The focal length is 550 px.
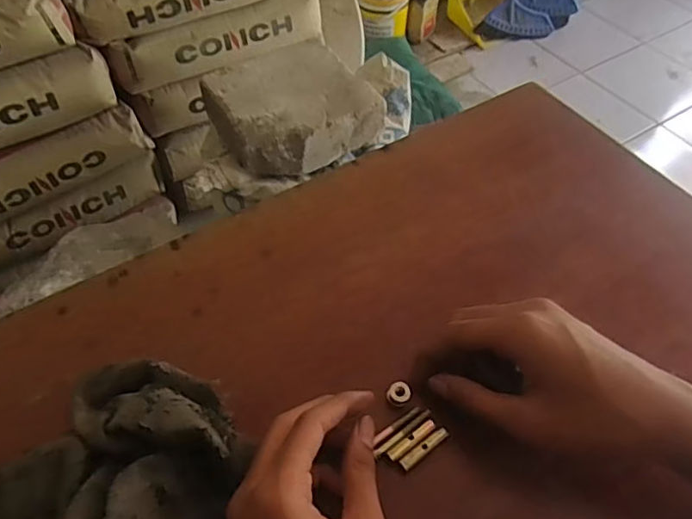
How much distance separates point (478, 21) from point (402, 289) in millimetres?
1722

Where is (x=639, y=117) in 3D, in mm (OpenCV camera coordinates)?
(868, -422, 1666)

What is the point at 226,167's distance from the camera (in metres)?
0.77

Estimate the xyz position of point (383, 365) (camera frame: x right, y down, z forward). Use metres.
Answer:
(0.025, 0.071, 0.372)

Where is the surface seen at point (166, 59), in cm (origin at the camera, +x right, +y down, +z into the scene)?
(-31.0, -34.5, 93.7)

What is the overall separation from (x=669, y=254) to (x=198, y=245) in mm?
369

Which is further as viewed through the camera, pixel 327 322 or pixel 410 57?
pixel 410 57

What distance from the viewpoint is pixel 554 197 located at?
480mm

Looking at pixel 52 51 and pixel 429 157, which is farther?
pixel 52 51

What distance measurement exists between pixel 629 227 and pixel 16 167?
2.983 ft

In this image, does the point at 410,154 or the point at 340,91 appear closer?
the point at 410,154

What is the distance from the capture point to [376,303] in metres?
0.41

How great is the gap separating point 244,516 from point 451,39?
6.123ft

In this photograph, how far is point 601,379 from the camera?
0.968 feet

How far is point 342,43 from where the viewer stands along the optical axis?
1.33 m

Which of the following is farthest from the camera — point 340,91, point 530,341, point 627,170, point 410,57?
point 410,57

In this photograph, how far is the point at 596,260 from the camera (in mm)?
439

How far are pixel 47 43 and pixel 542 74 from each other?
58.21 inches

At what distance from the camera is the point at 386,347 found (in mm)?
383

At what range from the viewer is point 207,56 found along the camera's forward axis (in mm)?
975

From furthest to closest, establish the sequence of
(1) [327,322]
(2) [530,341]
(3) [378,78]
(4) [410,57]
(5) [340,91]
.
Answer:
(4) [410,57] > (3) [378,78] > (5) [340,91] > (1) [327,322] > (2) [530,341]

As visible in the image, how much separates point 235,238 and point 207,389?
0.14 meters

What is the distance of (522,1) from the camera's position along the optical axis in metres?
1.84
